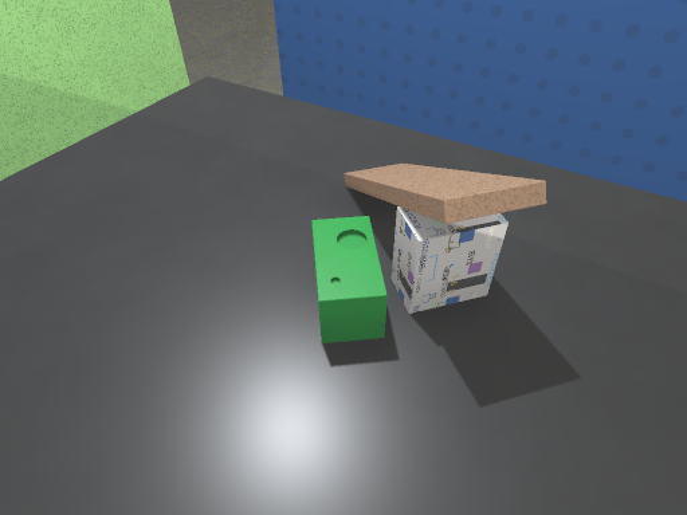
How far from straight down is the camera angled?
47 deg

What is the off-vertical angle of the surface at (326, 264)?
90 deg

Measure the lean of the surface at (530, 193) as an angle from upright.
28 deg

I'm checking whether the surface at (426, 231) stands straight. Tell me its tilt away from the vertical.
89 deg

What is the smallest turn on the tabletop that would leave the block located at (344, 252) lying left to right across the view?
84 deg

